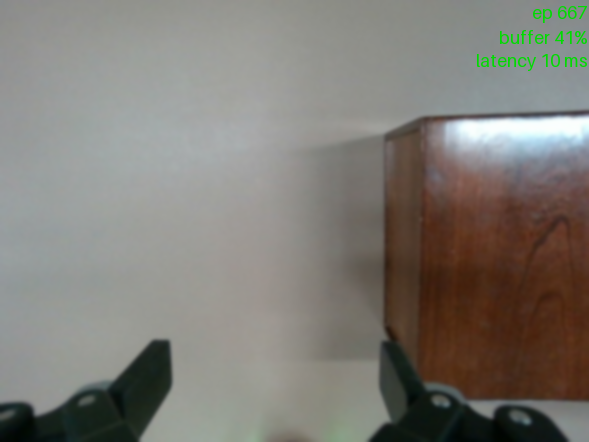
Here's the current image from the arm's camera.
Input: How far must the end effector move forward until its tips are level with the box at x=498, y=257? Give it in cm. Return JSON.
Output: {"value_cm": 24.3}
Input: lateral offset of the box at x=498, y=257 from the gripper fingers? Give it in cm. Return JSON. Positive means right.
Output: {"right_cm": 24.0}
